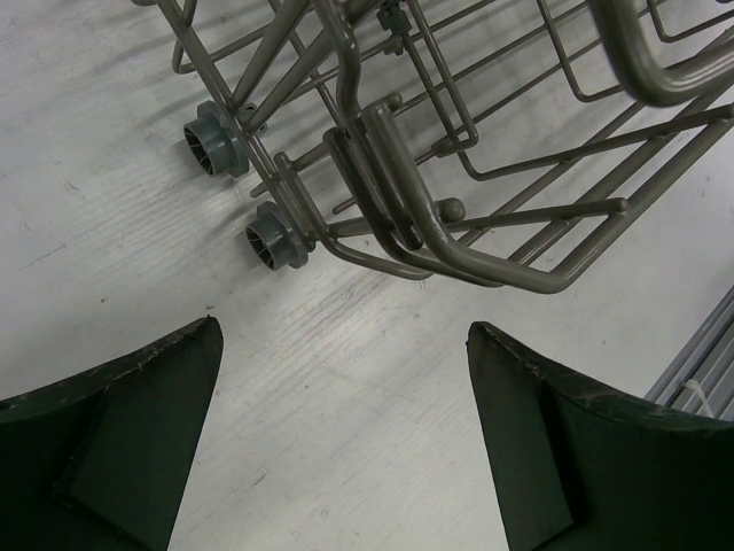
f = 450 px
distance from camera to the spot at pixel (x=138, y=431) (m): 0.10
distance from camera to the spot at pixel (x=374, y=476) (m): 0.27
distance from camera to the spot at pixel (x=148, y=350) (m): 0.11
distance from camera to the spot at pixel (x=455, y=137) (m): 0.25
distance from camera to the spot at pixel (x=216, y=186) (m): 0.23
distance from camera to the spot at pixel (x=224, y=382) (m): 0.23
